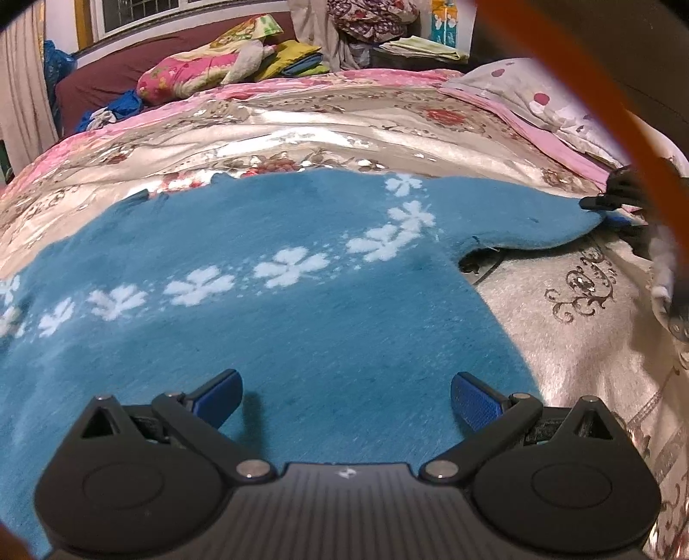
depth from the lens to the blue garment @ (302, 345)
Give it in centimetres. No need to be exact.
Maybe 18 cm.
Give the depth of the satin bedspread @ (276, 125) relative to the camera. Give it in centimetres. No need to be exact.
46 cm from the camera.
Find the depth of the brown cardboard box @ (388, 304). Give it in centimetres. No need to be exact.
This image doesn't seem to have a brown cardboard box in it.
